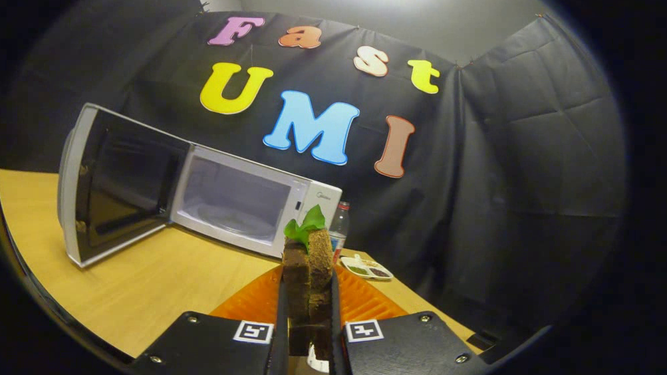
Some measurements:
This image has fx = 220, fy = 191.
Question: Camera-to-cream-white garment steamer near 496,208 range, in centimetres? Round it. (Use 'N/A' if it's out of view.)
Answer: N/A

Question: Locate the orange ribbed plate with one point. (Use 'N/A' if it's out of view.)
Answer: 251,302

Question: Give the depth of the point at 376,143 relative to the camera. I need it in centimetres. Round it.
Answer: 89cm

Question: What is the distance between the camera and the tabletop near 145,284, in centimetres? Round it. (Use 'N/A' if it's out of view.)
Answer: 17cm

